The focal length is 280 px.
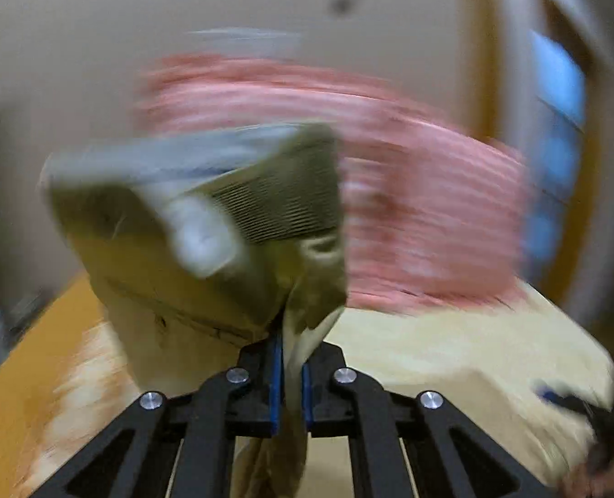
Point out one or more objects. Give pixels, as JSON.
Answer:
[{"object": "khaki pants", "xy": [202, 247]}]

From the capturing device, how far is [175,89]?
441mm

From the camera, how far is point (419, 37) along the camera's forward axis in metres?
0.516

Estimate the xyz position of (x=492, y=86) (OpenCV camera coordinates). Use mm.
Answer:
(551, -479, 584)

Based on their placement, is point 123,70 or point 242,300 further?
point 123,70

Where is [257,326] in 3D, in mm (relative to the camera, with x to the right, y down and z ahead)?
(-18, 29, 100)

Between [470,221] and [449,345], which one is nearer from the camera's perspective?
[449,345]

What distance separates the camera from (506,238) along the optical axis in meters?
0.551

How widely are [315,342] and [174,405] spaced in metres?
0.052

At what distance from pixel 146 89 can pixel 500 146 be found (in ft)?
3.065

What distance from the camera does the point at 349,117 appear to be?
499 millimetres

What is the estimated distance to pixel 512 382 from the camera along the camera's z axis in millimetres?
304

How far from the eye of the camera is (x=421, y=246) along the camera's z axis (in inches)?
21.18

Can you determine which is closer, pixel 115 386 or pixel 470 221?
pixel 115 386

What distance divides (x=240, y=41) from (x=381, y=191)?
0.443 m

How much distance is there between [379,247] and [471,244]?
208mm

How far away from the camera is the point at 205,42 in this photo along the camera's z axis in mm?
446

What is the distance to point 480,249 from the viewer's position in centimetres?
53.1
